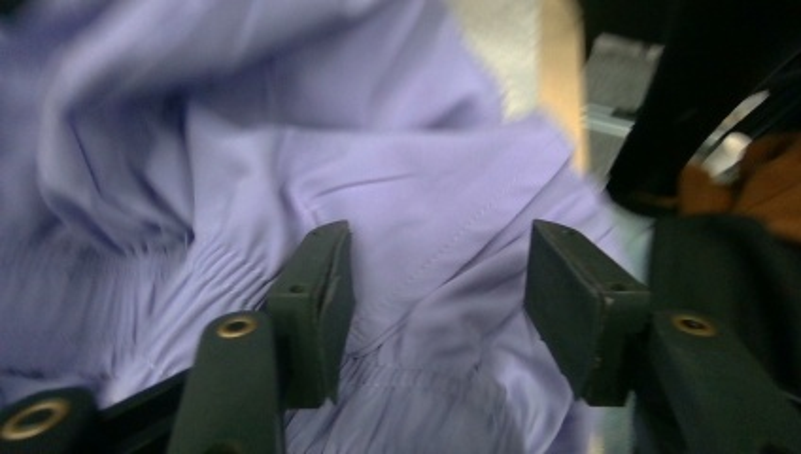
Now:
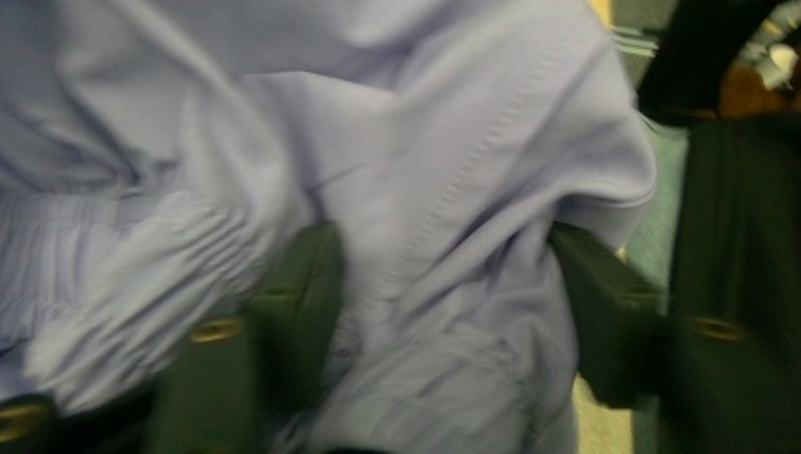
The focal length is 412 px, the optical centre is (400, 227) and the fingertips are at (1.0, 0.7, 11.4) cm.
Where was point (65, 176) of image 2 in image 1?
[143, 242]
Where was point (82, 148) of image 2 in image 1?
[157, 223]
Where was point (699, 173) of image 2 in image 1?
[660, 266]
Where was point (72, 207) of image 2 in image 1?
[147, 265]
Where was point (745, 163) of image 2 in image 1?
[696, 260]
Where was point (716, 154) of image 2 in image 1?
[674, 249]
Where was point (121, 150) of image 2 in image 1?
[183, 221]
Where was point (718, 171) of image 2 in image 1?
[675, 265]
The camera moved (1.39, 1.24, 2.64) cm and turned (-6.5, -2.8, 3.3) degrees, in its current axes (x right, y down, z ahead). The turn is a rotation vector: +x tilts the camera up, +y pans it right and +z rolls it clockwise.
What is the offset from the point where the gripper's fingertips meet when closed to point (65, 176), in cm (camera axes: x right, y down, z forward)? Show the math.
Match in image 1: (143, 242)
Lens distortion: small
With the camera's turn undone = (143, 242) rotated by (6.5, 2.8, -3.3) degrees = (170, 209)
Parallax in x = 170 - 65 = 105 px
Pixels from centre = 170 - 400 = -230 px
Depth = (focal length × move right - pixels from centre × move ahead) / parallax = (412 × 1.39 - (-230) × 2.64) / 105 = (572.68 - (-607.2)) / 105 = 1179.88 / 105 = 11.2 cm
Right of the camera = (x - centre x) × depth / focal length = (65 - 400) × 11.2 / 412 = -9.1 cm
Down from the camera = (y - centre y) × depth / focal length = (176 - 227) × 11.2 / 412 = -1.4 cm
From the fingertips = (right, down, depth) - fingertips = (-9.1, -1.4, 11.2) - (1.0, 0.7, 11.4) = (-10.1, -2.1, -0.2) cm
Between the fingers? no
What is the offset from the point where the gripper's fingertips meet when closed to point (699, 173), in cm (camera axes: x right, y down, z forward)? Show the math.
Match in image 1: (660, 266)
Lens distortion: small
With the camera's turn undone = (660, 266) rotated by (6.5, 2.8, -3.3) degrees = (689, 204)
Parallax in y = 204 - 173 = 31 px
Pixels from centre = 204 - 227 = -23 px
Depth = (focal length × move down - pixels from centre × move ahead) / parallax = (412 × 1.24 - (-23) × 2.64) / 31 = (510.88 - (-60.72)) / 31 = 571.6 / 31 = 18.4 cm
Right of the camera ≈ 13.5 cm
Down from the camera ≈ -2.5 cm
From the fingertips = (right, down, depth) - fingertips = (13.5, -2.5, 18.4) - (1.0, 0.7, 11.4) = (12.5, -3.2, 7.0) cm
Between the fingers? no
